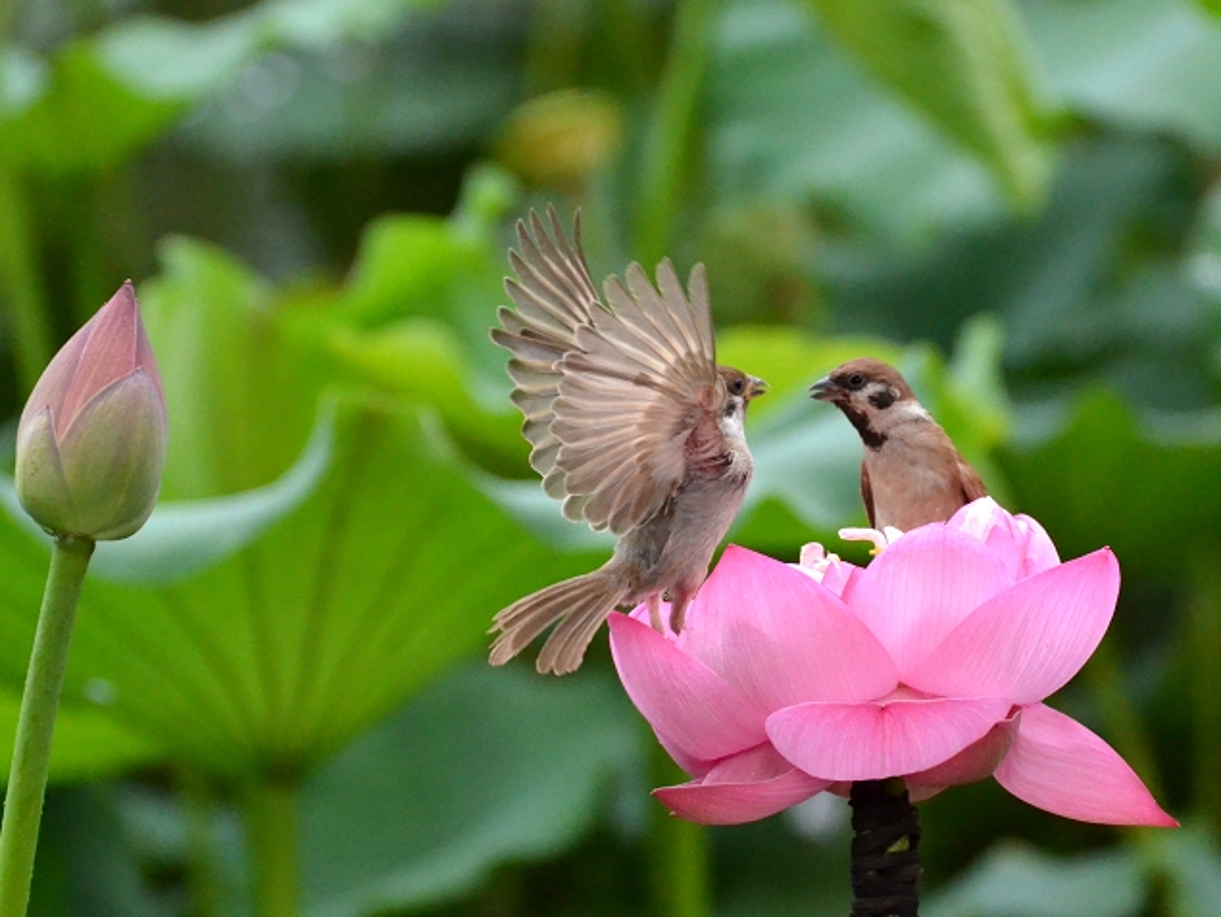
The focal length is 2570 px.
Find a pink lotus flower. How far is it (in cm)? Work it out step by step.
Location: (887, 673)
Edges: (625, 685), (1087, 658)
Apparent size = sqrt((1087 - 625)^2 + (685 - 658)^2) = 463 px
True size: about 14.2 cm
Depth = focal length * true size / apparent size = 2570 * 14.2 / 463 = 78.8 cm
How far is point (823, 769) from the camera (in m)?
0.765
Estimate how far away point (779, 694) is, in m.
0.789
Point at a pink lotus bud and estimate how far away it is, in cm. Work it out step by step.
Location: (95, 429)
Edges: (75, 533), (127, 281)
Apparent size = sqrt((127 - 75)^2 + (533 - 281)^2) = 257 px
True size: about 7.7 cm
Depth = focal length * true size / apparent size = 2570 * 7.7 / 257 = 77.0 cm
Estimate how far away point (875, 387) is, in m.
1.162
